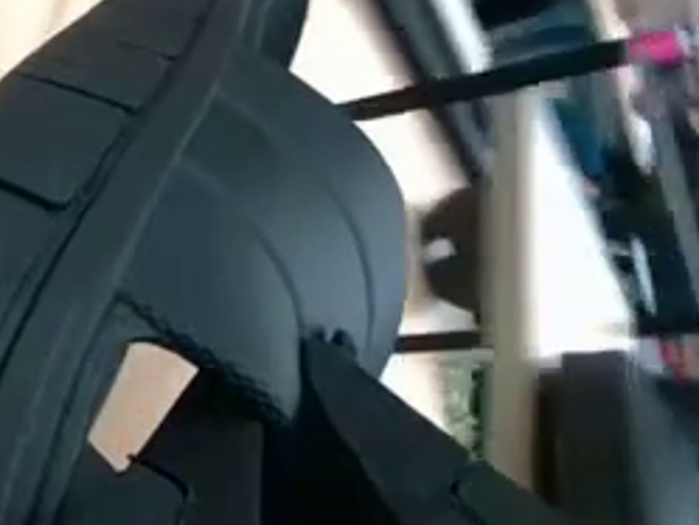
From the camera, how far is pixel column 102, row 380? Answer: 0.084m
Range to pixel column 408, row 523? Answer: 0.065m
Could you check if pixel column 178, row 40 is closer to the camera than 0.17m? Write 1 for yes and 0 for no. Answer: 1
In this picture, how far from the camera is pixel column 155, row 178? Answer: 0.098m
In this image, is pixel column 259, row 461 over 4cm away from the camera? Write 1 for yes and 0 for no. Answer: 1
